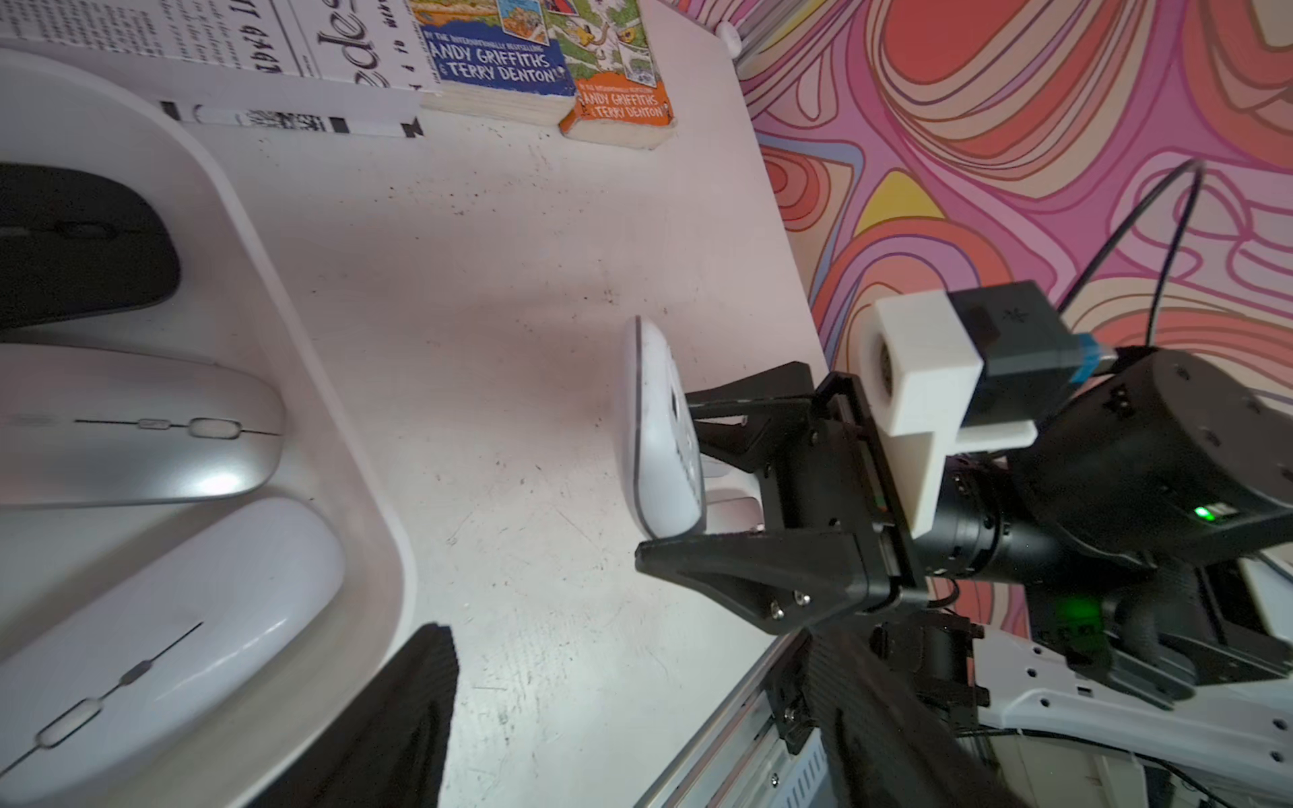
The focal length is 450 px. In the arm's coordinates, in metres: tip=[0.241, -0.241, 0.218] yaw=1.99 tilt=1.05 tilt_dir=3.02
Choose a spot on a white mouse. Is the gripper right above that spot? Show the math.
White mouse: pixel (163, 646)
Spot straight below the gripper: (387, 611)
Offset right in the image ≈ -0.080 m
Offset up in the image ≈ -0.008 m
Image right, in the arm's axes = (cos(yaw), sin(yaw)) = (cos(1.99), sin(1.99)) = (-0.407, 0.913)
Image up, in the arm's axes = (-sin(yaw), cos(yaw)) = (-0.913, -0.407)
Move = offset right · image right + offset up · image up = -0.080 · (-0.407, 0.913) + (-0.008) · (-0.913, -0.407) = (0.040, -0.070) m
New position = tip + move = (0.241, -0.241) + (0.040, -0.070) = (0.281, -0.311) m
Length of the move = √(0.040² + (-0.070)²) = 0.081 m
Lined up (within 0.02 m)? 0.081 ≥ 0.02, so no
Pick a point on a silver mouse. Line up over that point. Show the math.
Silver mouse: pixel (118, 427)
Spot straight below the gripper: (387, 611)
Offset right in the image ≈ -0.111 m
Offset up in the image ≈ 0.065 m
Image right, in the arm's axes = (cos(yaw), sin(yaw)) = (cos(1.99), sin(1.99)) = (-0.407, 0.913)
Image up, in the arm's axes = (-sin(yaw), cos(yaw)) = (-0.913, -0.407)
Move = offset right · image right + offset up · image up = -0.111 · (-0.407, 0.913) + 0.065 · (-0.913, -0.407) = (-0.014, -0.128) m
New position = tip + move = (0.241, -0.241) + (-0.014, -0.128) = (0.227, -0.369) m
Length of the move = √((-0.014)² + (-0.128)²) = 0.129 m
Lined up already (within 0.02 m)? 0.129 ≥ 0.02, so no
